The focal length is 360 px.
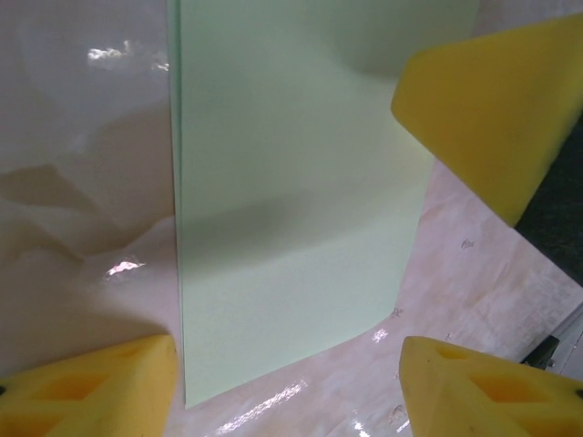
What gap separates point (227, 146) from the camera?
0.08 m

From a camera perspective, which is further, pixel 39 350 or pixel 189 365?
pixel 189 365

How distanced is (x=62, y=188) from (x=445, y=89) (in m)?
0.08

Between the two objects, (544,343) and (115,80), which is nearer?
(115,80)

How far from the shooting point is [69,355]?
0.08 metres

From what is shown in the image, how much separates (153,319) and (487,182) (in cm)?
7.8

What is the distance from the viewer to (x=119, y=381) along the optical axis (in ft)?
0.22

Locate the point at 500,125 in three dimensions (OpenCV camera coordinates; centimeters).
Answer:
(3.6, -1.6, 5.9)

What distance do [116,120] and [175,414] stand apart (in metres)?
0.09

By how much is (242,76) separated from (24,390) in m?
0.07

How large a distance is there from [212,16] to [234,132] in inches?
0.91

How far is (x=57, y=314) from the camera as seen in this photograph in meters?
0.07

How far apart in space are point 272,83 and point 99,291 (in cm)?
6.0

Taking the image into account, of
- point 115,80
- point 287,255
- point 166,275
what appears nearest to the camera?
point 115,80

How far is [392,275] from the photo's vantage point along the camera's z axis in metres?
0.15

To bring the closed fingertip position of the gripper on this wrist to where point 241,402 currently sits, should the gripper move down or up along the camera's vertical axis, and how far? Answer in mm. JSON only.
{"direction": "down", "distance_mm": 27}

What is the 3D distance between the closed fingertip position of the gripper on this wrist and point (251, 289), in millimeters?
20

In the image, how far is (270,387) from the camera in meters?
0.13

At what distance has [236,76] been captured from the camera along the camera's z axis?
0.07 metres

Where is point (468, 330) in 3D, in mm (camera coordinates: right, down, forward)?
(122, 73, 236)

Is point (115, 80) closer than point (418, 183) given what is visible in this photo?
Yes

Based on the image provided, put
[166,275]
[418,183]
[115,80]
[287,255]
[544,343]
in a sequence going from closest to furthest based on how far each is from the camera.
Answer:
[115,80] → [166,275] → [287,255] → [418,183] → [544,343]

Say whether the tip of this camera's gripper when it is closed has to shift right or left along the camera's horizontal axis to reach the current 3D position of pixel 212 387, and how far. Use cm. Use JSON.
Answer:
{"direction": "left", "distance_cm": 2.3}

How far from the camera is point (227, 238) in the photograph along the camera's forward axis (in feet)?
0.30

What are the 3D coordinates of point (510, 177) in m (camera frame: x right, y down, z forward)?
(0.035, -0.007, 0.056)

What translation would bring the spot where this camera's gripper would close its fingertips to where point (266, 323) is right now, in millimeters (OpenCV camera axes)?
(-7, -2, 19)

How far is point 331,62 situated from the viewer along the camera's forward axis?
88 millimetres
